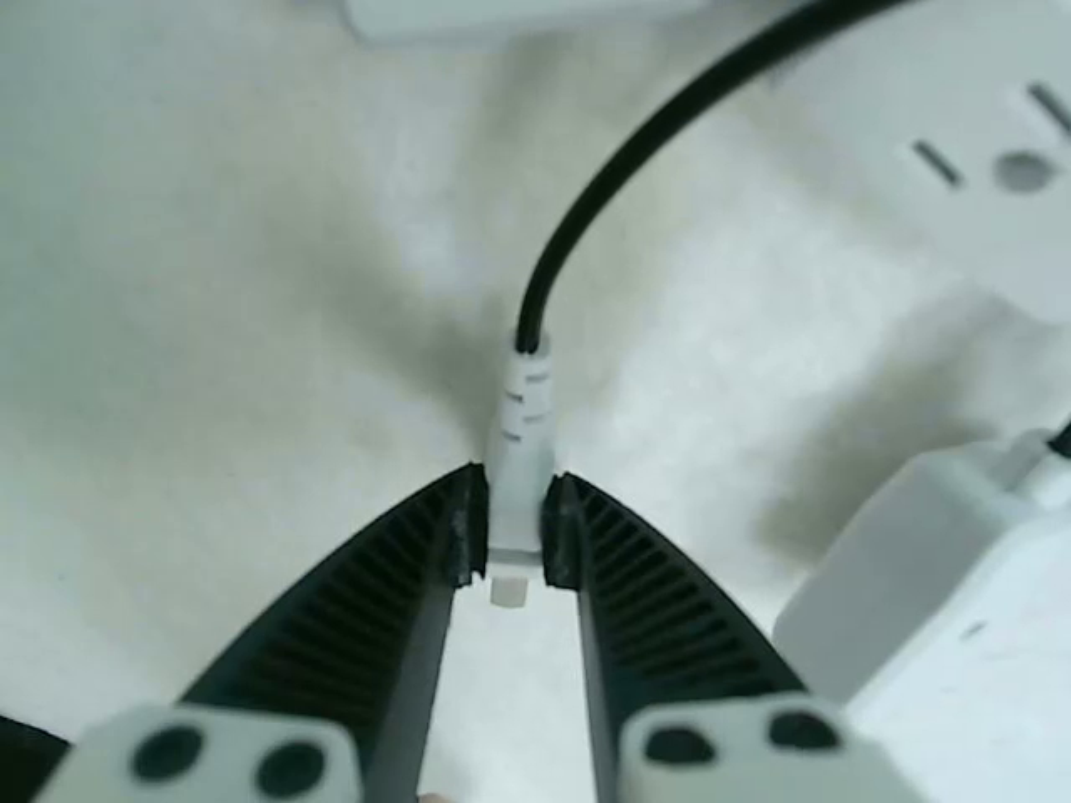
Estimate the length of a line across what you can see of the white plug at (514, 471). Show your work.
Real size: about 1.1 cm
Endpoints: (487, 471), (553, 471)
Apparent size = 553 - 487 = 66 px
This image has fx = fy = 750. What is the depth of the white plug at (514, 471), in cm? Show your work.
Depth = focal length * real size / apparent size = 750 * 1.1 / 66 = 12.5 cm
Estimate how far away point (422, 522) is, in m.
0.12
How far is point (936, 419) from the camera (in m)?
0.12
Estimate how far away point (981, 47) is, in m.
0.07
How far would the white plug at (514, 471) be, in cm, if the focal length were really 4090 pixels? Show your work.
Depth = focal length * real size / apparent size = 4090 * 1.1 / 66 = 68.2 cm
